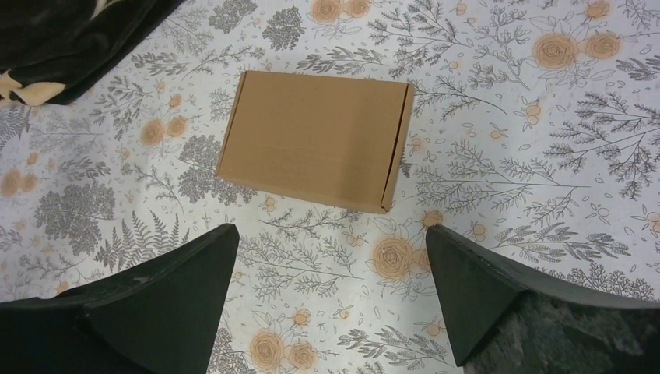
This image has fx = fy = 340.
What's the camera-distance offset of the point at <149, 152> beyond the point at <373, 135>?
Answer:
Estimated 4.8 inches.
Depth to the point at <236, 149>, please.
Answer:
15.1 inches or so.
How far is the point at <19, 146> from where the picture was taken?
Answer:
That's 21.3 inches.
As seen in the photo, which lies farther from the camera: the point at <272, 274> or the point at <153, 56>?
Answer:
The point at <153, 56>, it's more distant.
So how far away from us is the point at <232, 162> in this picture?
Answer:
About 15.0 inches from the camera.
